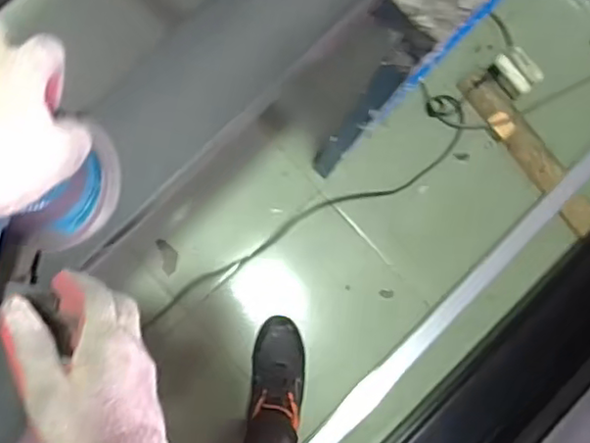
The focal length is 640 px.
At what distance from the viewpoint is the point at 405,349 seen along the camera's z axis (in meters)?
1.378

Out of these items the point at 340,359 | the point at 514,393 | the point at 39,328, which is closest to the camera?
the point at 39,328

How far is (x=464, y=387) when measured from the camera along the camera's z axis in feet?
4.189

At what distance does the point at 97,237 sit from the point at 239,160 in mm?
910

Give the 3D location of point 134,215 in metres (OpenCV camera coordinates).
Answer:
(-0.141, -0.006, 0.563)

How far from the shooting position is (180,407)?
1.274m

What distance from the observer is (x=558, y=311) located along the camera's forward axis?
1.291 m

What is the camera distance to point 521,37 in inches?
57.90

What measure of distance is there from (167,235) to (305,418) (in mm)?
496

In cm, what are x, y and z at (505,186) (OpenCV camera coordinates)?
(46.7, -7.7, 140.0)

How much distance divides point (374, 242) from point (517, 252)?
31.6cm

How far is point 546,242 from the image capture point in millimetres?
1437

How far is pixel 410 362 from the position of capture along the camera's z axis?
4.500 ft

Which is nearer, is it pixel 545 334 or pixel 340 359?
pixel 545 334

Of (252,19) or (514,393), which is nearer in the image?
(252,19)

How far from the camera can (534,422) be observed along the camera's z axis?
1.121 meters

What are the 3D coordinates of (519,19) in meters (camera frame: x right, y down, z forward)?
(0.521, -0.470, 1.464)

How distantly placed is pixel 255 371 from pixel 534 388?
54.2cm

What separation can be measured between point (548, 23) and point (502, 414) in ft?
2.876

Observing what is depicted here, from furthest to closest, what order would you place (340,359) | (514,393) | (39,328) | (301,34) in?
1. (340,359)
2. (514,393)
3. (301,34)
4. (39,328)

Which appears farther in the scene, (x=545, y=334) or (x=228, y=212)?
(x=228, y=212)

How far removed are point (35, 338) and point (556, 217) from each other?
1300 mm

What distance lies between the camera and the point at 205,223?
1.435 m
